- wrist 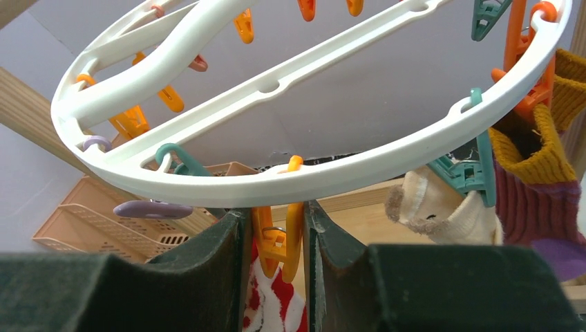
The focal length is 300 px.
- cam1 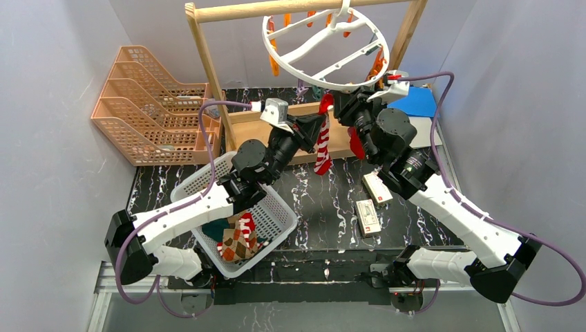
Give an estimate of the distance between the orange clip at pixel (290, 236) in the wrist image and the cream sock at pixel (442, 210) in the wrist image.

10.4 cm

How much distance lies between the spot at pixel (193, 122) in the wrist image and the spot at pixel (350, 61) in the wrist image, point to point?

50.2 cm

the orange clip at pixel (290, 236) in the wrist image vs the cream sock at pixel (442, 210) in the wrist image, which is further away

the cream sock

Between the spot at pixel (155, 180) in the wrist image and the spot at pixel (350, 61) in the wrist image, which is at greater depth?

the spot at pixel (350, 61) in the wrist image

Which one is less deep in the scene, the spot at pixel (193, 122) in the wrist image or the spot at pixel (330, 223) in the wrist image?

the spot at pixel (330, 223) in the wrist image

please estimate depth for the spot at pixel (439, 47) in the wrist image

52.3 cm

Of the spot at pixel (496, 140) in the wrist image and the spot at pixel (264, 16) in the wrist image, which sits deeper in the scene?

the spot at pixel (264, 16) in the wrist image

